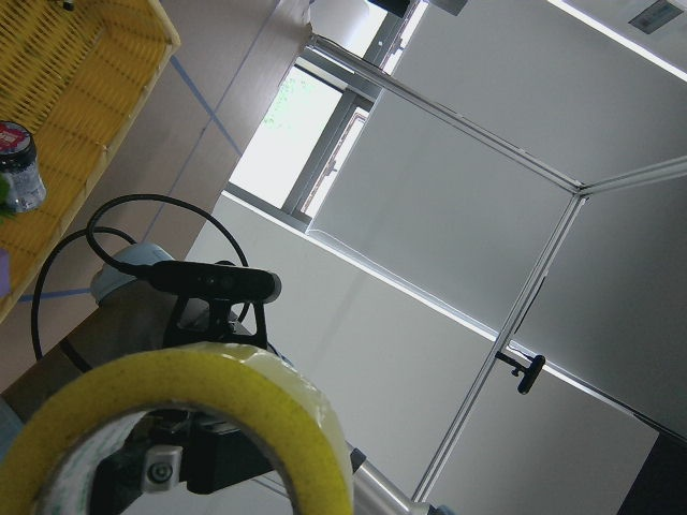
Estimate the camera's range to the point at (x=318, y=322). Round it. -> Around 261 cm.
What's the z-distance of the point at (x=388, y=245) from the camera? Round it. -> Approximately 272 cm.
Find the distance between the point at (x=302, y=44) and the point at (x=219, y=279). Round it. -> They're about 121 cm apart.
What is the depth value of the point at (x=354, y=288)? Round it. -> Close to 261 cm.
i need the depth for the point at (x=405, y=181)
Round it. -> 272 cm from the camera.
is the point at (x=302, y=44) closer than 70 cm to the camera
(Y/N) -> N.
